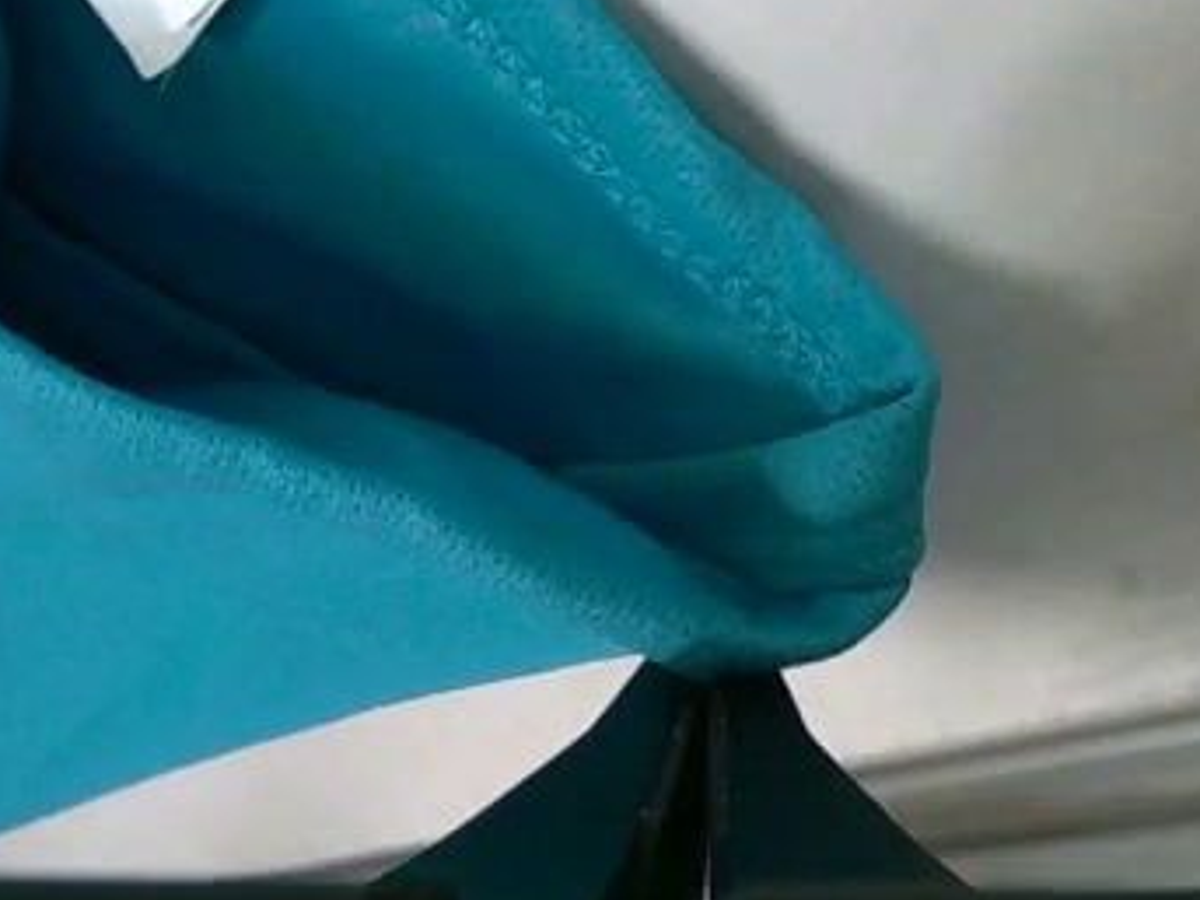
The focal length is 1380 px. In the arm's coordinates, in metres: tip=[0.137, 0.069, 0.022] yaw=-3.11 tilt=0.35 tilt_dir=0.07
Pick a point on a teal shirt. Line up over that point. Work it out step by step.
Teal shirt: at (124, 428)
Spot straight below the gripper: (770, 524)
Offset right in the image: about -0.059 m
Offset up in the image: about 0.023 m
Image right, in the arm's axes = (cos(yaw), sin(yaw)) = (cos(-3.11), sin(-3.11)) = (-1.000, -0.032)
Image up, in the arm's axes = (-sin(yaw), cos(yaw)) = (0.032, -1.000)
Move = offset right * image right + offset up * image up = -0.059 * (-1.000, -0.032) + 0.023 * (0.032, -1.000) = (0.060, -0.021) m
New position = tip + move = (0.137, 0.069) + (0.060, -0.021) = (0.197, 0.048) m
Length of the move = sqrt(0.060^2 + (-0.021)^2) = 0.064 m
Lined up before the move (within 0.02 m)? 0.064 >= 0.02, so no
